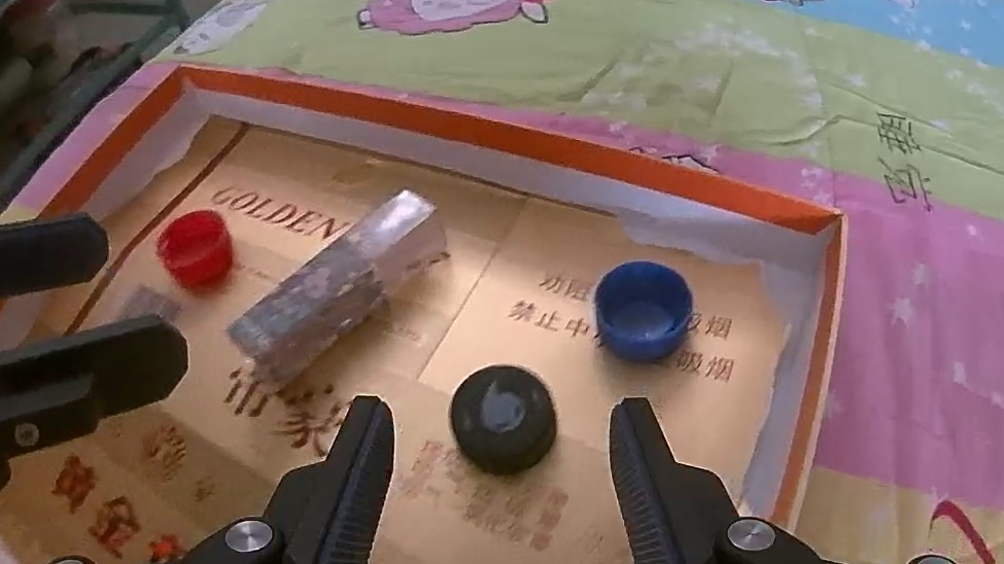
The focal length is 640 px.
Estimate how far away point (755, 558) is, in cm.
7.2
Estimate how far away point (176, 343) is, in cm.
11.4
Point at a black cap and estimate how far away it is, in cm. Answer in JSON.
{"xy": [504, 420], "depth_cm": 16.7}
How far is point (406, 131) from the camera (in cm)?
24.2
